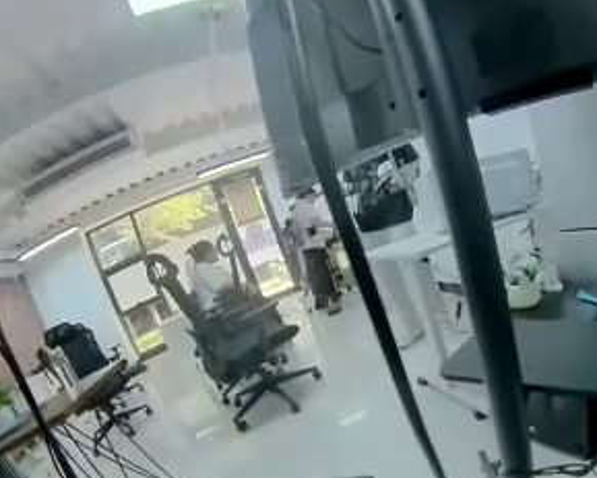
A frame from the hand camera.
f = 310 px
Where in the image do you see a stand, and how far from the camera (in metres)?
Answer: (457,174), 0.30 m
